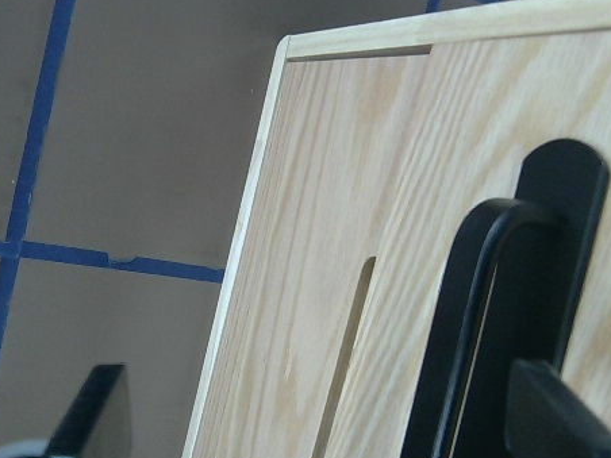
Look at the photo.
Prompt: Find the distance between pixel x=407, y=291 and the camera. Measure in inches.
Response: 9.5 in

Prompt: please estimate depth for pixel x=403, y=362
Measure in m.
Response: 0.238 m

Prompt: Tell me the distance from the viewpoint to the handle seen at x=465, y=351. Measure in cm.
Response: 17.4 cm

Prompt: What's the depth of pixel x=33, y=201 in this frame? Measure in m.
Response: 0.340 m

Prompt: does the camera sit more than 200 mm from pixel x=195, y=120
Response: yep

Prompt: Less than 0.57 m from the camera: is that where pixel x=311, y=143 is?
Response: yep

